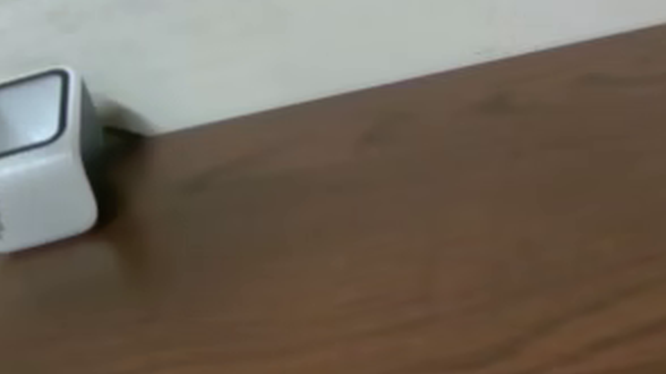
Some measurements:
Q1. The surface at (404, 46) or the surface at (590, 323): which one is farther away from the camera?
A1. The surface at (404, 46).

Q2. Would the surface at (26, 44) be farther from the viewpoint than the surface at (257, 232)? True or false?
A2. True.

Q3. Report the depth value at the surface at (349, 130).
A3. Approx. 0.557 meters.

